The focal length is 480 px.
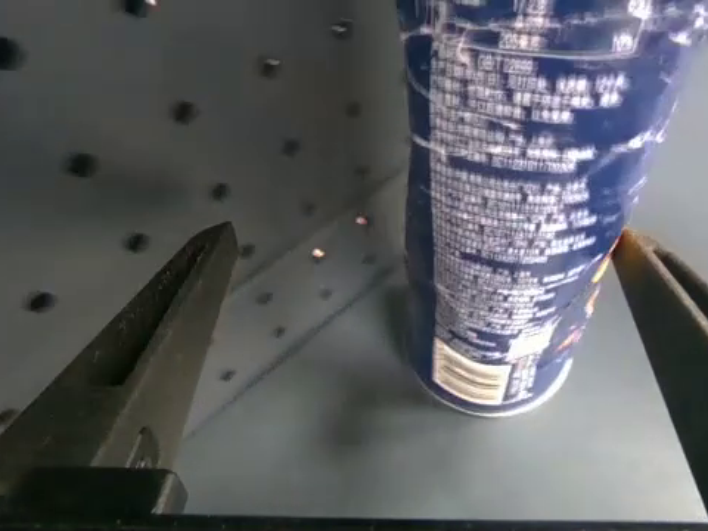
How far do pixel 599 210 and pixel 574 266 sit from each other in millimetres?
17

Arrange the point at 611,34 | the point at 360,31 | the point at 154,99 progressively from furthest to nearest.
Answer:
the point at 360,31, the point at 154,99, the point at 611,34

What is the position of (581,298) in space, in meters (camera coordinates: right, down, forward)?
(0.062, 0.009, 0.128)

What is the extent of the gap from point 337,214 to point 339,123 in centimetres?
3.5

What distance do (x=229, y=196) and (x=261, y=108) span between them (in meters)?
0.026

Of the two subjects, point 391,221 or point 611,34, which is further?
point 391,221

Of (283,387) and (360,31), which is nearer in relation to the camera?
(360,31)

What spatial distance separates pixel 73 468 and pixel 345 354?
5.30 inches

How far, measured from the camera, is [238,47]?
11.8 centimetres

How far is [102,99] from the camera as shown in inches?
4.06

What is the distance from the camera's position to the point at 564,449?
0.171 meters

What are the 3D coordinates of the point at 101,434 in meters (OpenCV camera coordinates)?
(-0.037, 0.025, 0.073)

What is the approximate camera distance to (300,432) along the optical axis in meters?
0.179

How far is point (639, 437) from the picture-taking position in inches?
6.77

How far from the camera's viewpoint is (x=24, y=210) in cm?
10.4

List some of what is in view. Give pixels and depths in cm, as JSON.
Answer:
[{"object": "back can", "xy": [533, 192], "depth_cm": 10.1}]

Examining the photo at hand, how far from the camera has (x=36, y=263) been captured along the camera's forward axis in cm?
11.1

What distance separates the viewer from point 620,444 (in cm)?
17.1
